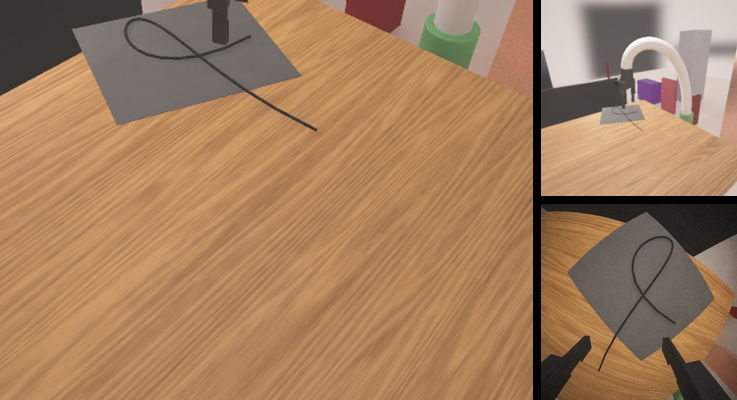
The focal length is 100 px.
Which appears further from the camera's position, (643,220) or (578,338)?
(578,338)

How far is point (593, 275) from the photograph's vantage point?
208mm

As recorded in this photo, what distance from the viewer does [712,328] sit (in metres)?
0.236

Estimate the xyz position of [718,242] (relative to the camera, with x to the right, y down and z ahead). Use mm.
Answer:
(447, -330, 398)

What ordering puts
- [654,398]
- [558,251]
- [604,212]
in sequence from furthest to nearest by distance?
[604,212] > [654,398] > [558,251]

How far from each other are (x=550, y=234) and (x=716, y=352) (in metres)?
1.650

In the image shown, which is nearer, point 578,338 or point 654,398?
point 578,338

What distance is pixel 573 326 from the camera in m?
0.219

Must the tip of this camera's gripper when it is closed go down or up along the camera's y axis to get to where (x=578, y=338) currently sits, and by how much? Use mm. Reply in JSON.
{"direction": "down", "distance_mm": 37}

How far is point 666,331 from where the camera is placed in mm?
228

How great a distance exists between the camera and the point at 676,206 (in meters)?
0.327

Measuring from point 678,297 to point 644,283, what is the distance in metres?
0.083

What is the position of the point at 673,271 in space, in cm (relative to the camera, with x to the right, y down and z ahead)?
(7.6, -6.7, 21.5)

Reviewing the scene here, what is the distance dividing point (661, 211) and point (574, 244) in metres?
0.500

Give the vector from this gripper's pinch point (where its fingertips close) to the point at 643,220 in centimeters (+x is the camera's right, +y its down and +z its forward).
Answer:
(3.1, -25.3, 6.9)

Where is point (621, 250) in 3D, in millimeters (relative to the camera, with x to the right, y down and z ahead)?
(-36, -112, 206)

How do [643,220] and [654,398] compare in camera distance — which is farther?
[654,398]

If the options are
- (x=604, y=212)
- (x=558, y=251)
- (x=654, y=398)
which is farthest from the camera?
(x=604, y=212)

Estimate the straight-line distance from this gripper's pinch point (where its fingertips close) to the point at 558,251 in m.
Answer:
0.281

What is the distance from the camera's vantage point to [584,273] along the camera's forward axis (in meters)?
0.207

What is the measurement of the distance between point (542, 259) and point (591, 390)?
0.454 metres

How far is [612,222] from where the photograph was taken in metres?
0.197

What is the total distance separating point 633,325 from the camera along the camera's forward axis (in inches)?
8.80

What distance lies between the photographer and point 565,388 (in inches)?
9.56

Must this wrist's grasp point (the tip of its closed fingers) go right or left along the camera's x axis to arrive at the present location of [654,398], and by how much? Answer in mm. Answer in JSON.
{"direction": "right", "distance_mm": 77}

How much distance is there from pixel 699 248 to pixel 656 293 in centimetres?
61.0

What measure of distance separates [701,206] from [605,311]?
549mm
